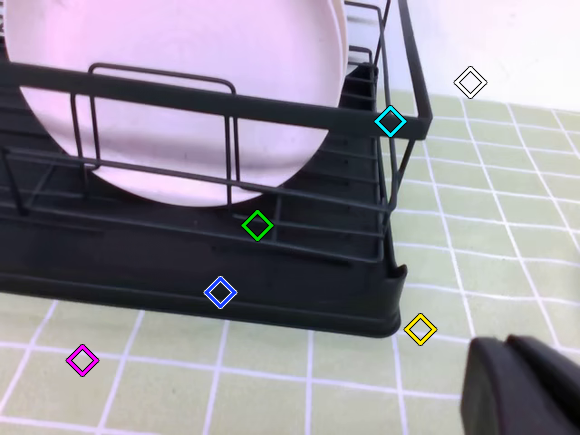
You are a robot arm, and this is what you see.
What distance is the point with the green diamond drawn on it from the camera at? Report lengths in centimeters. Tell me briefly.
40.5 cm from the camera.
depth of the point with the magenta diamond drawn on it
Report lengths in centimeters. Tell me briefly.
32.1 cm or so.
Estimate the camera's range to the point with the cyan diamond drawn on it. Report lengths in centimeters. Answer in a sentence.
The point with the cyan diamond drawn on it sits about 30.1 cm away.
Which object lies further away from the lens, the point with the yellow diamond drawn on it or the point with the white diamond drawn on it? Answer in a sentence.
The point with the white diamond drawn on it lies farther out.
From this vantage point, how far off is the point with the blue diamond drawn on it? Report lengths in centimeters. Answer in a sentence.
It's 35.9 cm away.
